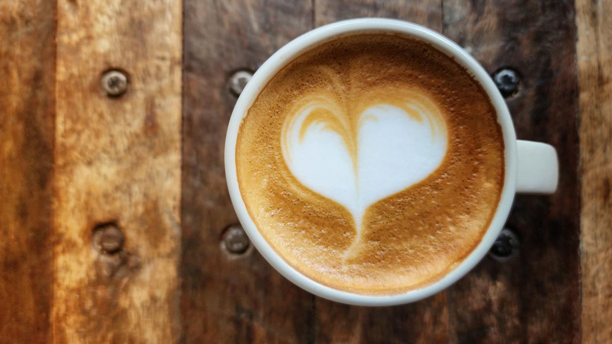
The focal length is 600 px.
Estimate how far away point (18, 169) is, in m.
0.245
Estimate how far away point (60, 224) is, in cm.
24.3
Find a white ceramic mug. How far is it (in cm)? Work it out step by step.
Position in the image: (519, 155)
Edges: (227, 131), (556, 179)
Apparent size = √((556 − 227)² + (179 − 131)²) = 332 px
Real size ≈ 11.5 cm
Depth = focal length × real size ÷ apparent size = 600 × 11.5 ÷ 332 = 20.8 cm
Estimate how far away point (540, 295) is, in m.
0.245
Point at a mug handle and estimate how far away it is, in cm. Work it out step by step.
Position in the image: (536, 168)
Edges: (531, 141), (540, 194)
Apparent size = √((540 − 531)² + (194 − 141)²) = 54 px
Real size ≈ 1.9 cm
Depth = focal length × real size ÷ apparent size = 600 × 1.9 ÷ 54 = 21.1 cm
